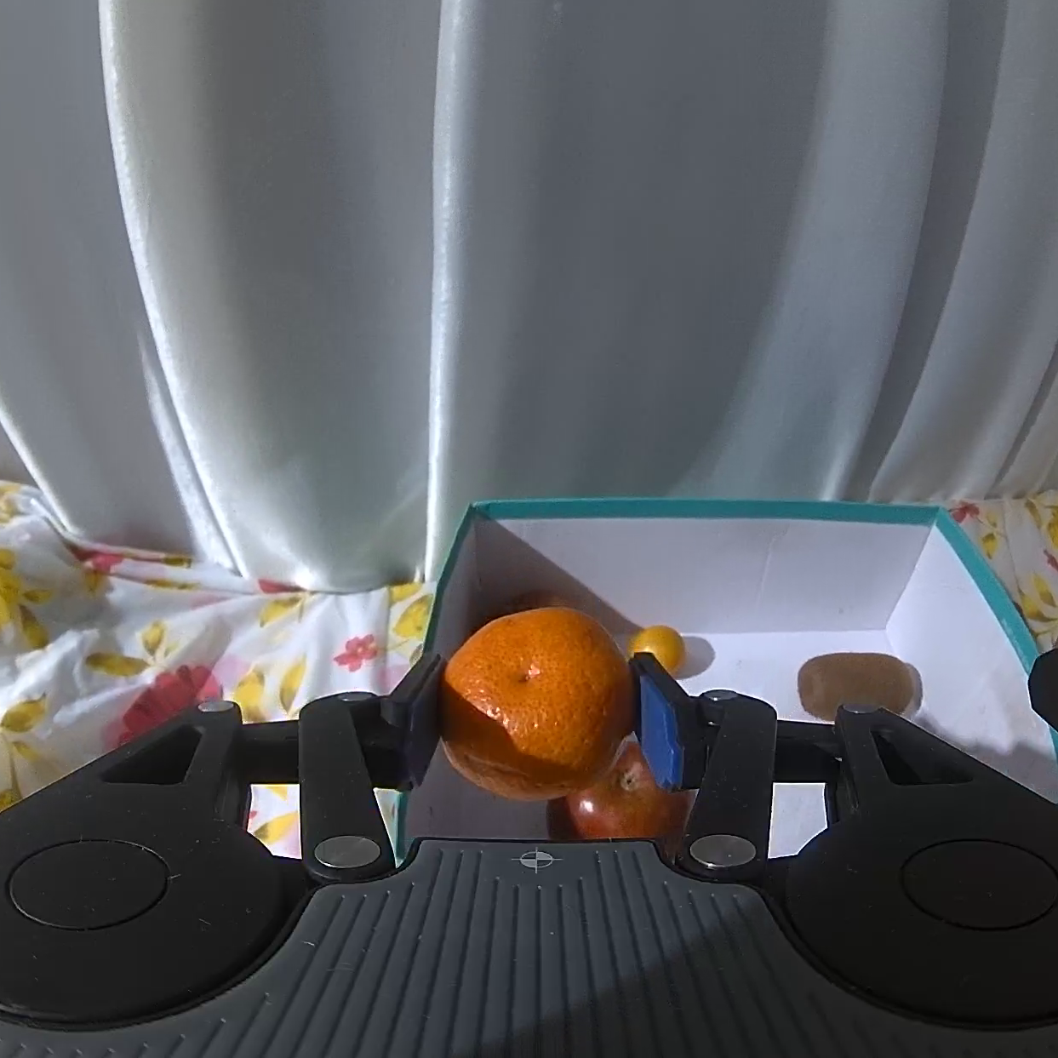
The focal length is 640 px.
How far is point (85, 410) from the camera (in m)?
0.343
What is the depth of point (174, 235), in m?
0.256
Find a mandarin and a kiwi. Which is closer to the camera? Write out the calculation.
Mandarin: at (533, 697), depth: about 12.0 cm
Kiwi: at (856, 684), depth: about 33.3 cm
Depths: 12.0 < 33.3
Closer to the camera: mandarin
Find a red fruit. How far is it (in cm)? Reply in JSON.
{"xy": [622, 808], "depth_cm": 25.9}
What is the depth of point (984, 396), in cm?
41.1
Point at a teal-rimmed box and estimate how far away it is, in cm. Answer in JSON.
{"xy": [703, 510], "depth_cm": 34.4}
